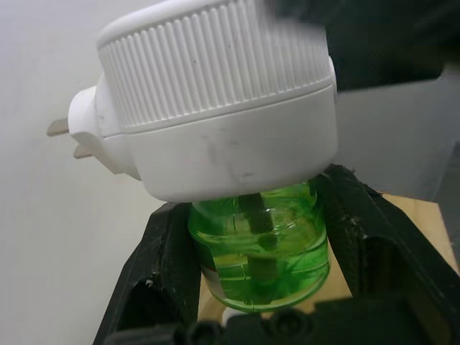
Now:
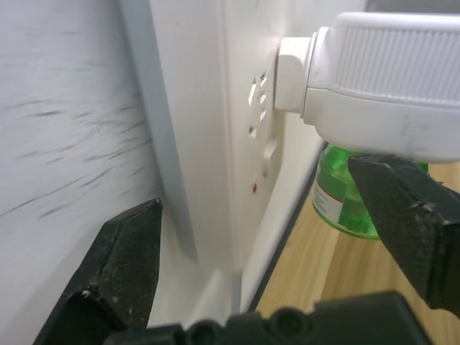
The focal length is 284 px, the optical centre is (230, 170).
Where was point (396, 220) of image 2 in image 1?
on the gripper
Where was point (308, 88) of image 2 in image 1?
moved
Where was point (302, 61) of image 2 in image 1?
moved
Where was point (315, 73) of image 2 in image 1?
moved
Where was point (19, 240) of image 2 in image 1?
out of view
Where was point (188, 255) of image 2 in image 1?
out of view
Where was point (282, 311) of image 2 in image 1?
on the gripper
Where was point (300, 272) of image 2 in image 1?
out of view
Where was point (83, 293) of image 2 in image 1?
on the gripper
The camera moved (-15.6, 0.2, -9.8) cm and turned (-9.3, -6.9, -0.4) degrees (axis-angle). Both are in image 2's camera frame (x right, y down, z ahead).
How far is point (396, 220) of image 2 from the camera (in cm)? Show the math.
Same point in image 1: it moves with the camera, so can't triangulate
Depth: about 7.5 cm
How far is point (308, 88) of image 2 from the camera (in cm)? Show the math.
Same point in image 1: it moved, so can't triangulate
Depth: about 10.0 cm
